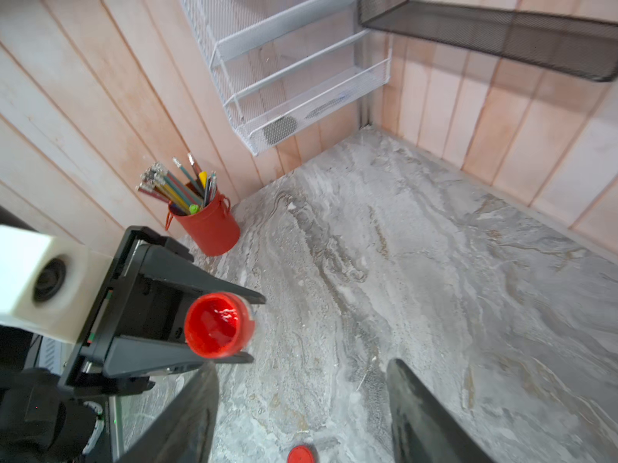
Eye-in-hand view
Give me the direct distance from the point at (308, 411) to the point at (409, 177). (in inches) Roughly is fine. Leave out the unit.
18
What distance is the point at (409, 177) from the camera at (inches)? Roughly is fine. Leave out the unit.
22
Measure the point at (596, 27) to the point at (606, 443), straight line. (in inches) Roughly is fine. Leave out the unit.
16
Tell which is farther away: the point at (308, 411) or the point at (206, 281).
point at (308, 411)
